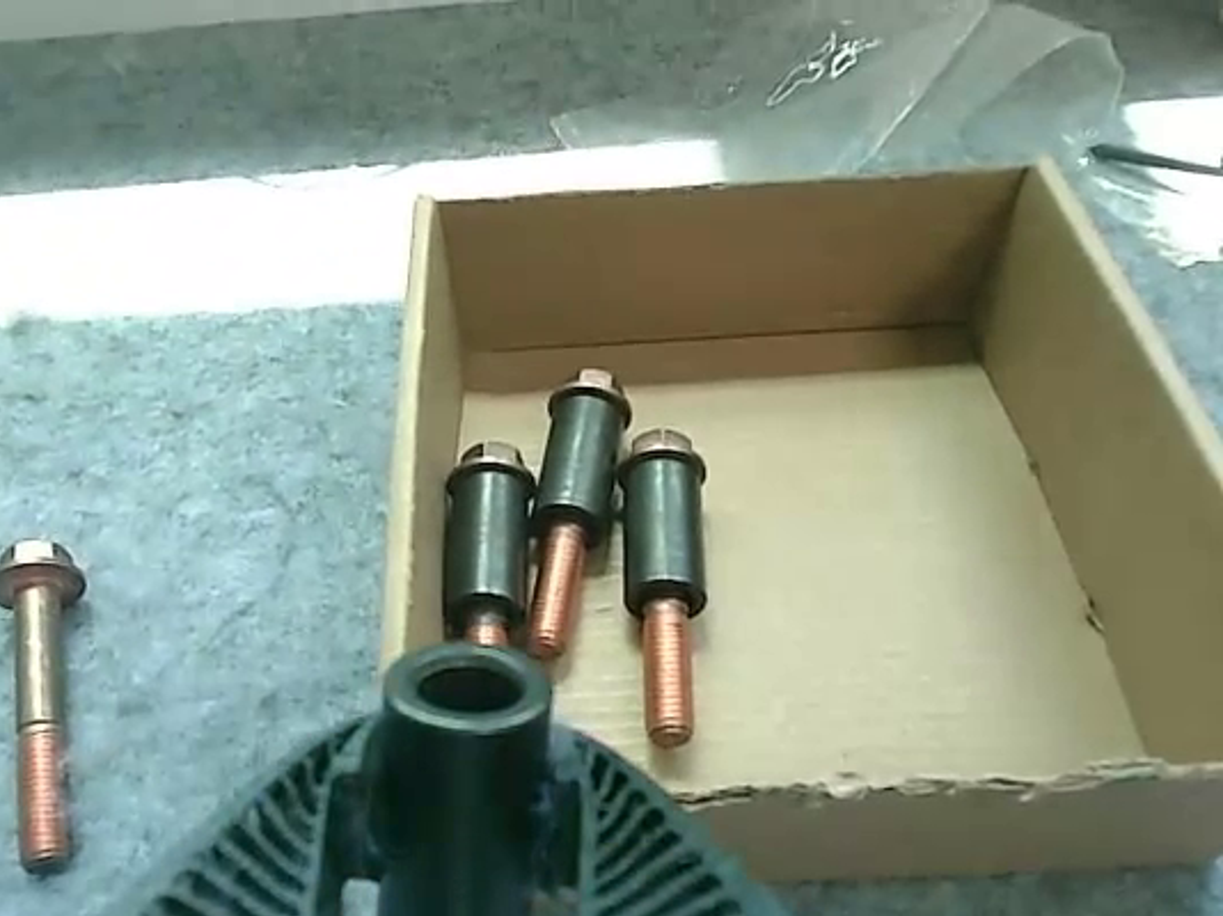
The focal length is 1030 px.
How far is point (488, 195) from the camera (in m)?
0.25
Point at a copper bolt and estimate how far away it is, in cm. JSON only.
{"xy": [35, 582], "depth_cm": 23.5}
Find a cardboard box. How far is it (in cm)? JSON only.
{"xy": [960, 630], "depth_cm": 22.8}
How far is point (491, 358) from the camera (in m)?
0.29
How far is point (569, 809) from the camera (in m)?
0.11
